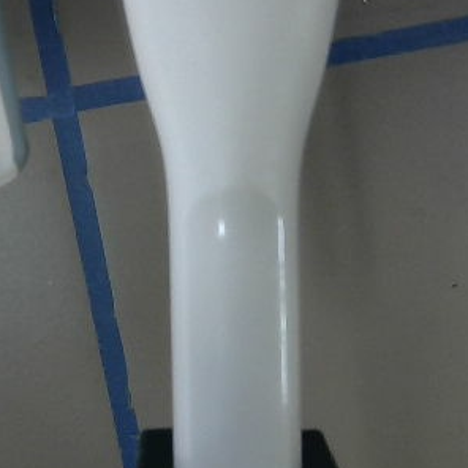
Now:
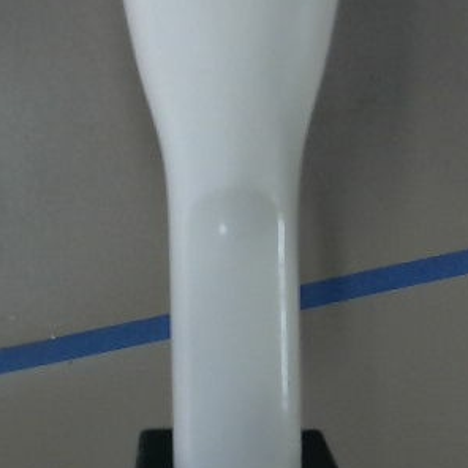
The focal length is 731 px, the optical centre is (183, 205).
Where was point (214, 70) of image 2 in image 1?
moved
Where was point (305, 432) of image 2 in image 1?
on the gripper
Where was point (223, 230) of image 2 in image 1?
moved
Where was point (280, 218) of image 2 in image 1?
moved
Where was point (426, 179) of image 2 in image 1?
out of view
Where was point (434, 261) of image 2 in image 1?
out of view
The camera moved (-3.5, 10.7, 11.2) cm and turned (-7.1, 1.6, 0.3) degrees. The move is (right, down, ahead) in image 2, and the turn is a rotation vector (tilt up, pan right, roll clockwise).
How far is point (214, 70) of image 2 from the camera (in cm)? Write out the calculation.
Same point in image 1: it moved, so can't triangulate
Estimated depth ≈ 10.7 cm
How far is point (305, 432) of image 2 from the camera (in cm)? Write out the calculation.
Same point in image 1: it moves with the camera, so can't triangulate
Estimated depth ≈ 15.6 cm
